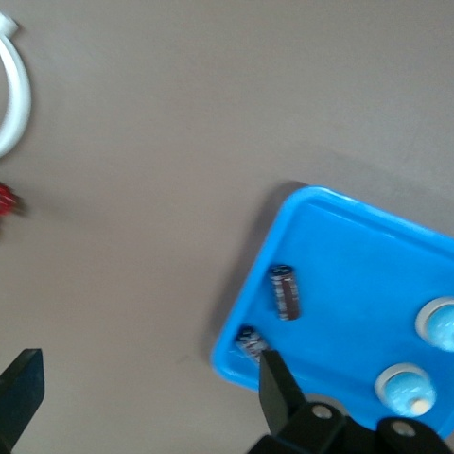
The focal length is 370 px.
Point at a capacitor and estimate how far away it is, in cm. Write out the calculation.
Pixel: (281, 273)
Endpoints: (280, 265), (291, 320)
Apparent size = √((291 - 280)² + (320 - 265)²) = 56 px
Actual size ≈ 6.7 cm
Depth = focal length · actual size / apparent size = 370 · 6.7 / 56 = 44.3 cm
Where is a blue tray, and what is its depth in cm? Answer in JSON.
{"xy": [370, 267], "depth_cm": 44.5}
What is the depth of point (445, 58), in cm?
38.2
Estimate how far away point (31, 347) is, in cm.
50.6
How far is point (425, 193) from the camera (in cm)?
42.0
